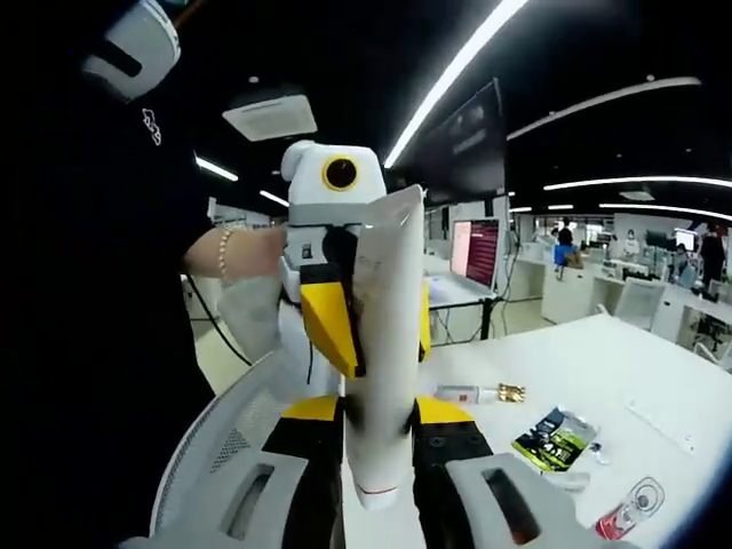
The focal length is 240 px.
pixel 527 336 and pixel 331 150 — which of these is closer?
pixel 331 150

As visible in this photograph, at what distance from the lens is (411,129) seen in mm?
2866

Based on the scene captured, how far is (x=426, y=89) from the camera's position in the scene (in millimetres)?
2050

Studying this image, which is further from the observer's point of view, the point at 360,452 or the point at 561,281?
the point at 561,281

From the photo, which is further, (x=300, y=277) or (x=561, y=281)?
(x=561, y=281)

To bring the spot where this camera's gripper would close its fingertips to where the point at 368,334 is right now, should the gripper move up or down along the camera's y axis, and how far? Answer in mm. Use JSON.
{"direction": "up", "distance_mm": 37}

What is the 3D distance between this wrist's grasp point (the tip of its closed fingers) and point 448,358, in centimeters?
53.3

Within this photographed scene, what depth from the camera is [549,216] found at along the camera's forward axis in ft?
15.27

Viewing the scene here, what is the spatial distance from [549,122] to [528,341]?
358.3 centimetres

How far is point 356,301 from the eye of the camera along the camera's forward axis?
0.10m

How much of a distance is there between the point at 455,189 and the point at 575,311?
243.5 cm

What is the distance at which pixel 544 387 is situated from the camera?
42.0 cm

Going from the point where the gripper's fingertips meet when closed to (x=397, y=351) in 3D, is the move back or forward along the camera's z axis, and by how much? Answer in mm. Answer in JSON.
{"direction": "back", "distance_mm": 40}

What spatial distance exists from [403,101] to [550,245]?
270.6 centimetres

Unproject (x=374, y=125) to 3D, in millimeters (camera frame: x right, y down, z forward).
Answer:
(-88, -2351, 2991)

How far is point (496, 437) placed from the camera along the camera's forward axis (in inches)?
12.36

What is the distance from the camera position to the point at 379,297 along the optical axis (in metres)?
0.09

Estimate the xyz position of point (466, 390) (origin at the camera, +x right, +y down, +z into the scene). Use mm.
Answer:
(168, 208, 423)

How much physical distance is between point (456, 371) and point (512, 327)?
248.8 cm

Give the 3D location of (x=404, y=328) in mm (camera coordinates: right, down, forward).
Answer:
(9, 16, 87)

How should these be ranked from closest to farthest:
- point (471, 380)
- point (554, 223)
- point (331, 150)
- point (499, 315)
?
1. point (331, 150)
2. point (471, 380)
3. point (499, 315)
4. point (554, 223)

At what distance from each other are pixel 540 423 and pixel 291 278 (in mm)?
464

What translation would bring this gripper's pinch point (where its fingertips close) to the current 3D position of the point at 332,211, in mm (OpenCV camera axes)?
(-48, -111, 46)

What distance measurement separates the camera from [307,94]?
173.1 centimetres

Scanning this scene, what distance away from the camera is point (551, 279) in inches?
98.69

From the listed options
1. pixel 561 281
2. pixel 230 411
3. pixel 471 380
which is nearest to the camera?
pixel 230 411

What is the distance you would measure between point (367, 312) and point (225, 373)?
7.696 ft
